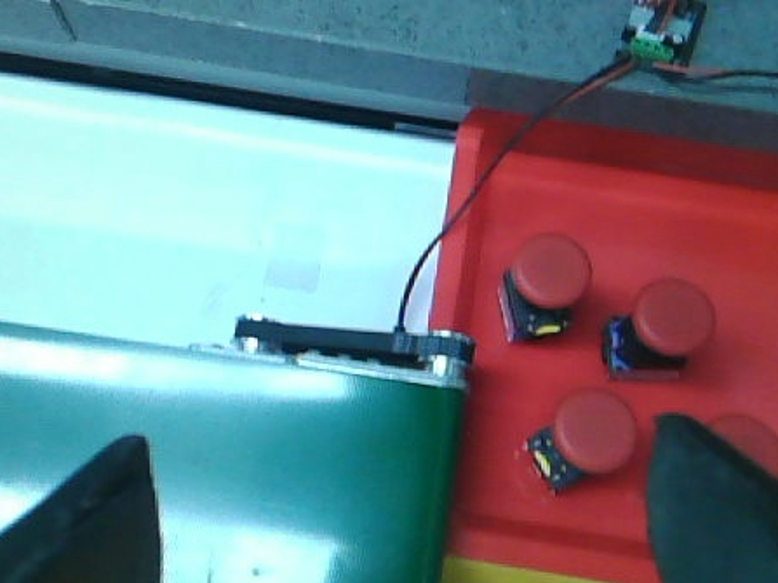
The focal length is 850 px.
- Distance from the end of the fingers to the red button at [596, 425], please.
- 0.281 metres.
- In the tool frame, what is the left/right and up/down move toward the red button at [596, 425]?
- Right by 0.084 metres, down by 0.132 metres.
